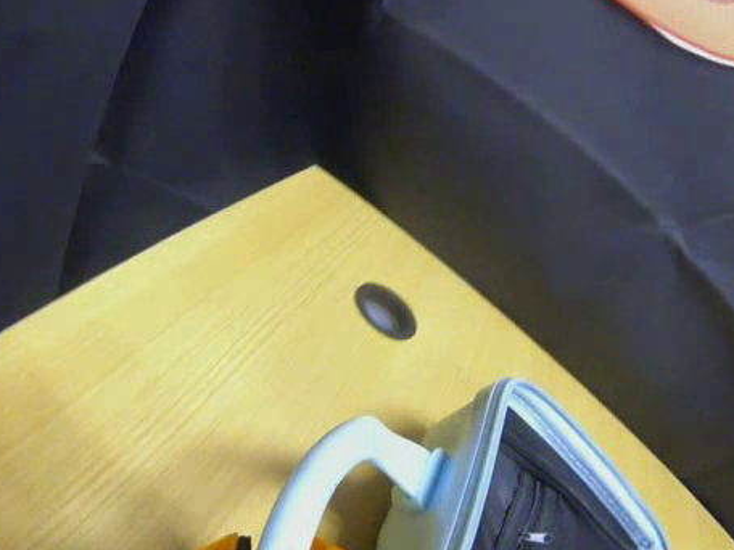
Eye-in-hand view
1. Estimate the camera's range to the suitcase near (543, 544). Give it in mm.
Depth: 231 millimeters.
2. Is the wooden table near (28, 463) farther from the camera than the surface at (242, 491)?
No.
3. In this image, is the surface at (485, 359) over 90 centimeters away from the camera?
No.
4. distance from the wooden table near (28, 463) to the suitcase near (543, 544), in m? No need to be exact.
Around 0.26 meters, point to point.
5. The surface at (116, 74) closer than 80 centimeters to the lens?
Yes.
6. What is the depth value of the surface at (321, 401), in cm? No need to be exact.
Depth: 26 centimeters.
